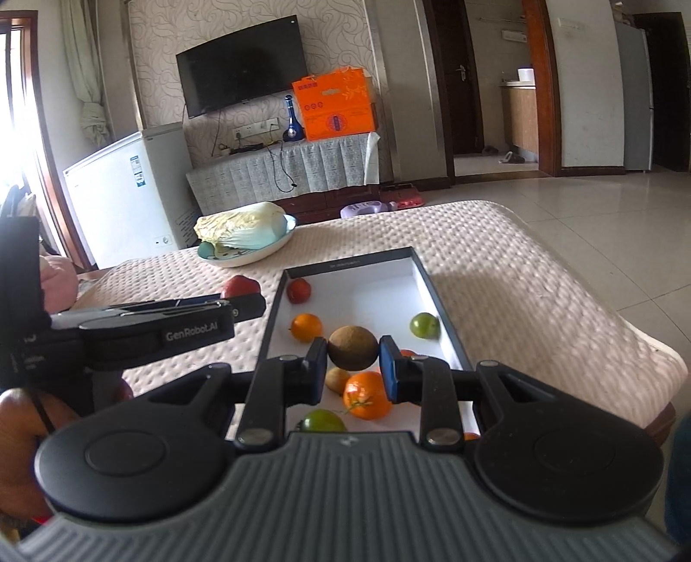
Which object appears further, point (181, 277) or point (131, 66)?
point (131, 66)

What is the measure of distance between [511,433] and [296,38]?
2.27 metres

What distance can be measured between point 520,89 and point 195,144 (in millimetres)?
2991

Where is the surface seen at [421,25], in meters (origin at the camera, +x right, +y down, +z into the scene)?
(0.470, -1.599, 1.664)

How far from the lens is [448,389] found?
75mm

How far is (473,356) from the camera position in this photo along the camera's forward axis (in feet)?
0.92

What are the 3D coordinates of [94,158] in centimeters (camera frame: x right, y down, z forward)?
(-164.7, -68.8, 147.7)

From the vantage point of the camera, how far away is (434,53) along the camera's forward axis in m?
1.76

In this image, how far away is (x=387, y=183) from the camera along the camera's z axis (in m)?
2.19

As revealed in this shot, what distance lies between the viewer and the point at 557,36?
62.39 inches

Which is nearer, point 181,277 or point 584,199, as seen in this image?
point 181,277

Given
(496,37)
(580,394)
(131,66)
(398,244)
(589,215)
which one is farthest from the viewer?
(496,37)

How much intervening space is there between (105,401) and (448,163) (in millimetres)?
2333

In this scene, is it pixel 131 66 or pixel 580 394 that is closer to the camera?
pixel 580 394

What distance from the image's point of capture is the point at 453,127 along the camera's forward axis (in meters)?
3.11

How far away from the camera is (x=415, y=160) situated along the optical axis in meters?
2.14

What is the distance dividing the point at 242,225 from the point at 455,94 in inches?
128.00

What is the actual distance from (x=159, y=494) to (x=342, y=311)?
34.4 cm

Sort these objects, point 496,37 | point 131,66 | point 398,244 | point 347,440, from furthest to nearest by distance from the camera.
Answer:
1. point 496,37
2. point 131,66
3. point 398,244
4. point 347,440

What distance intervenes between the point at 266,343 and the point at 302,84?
5.451 feet

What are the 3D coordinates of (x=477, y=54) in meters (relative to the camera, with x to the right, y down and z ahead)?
(1.361, -2.262, 2.704)

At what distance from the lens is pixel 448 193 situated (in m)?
2.16

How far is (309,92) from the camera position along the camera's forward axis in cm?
158.1
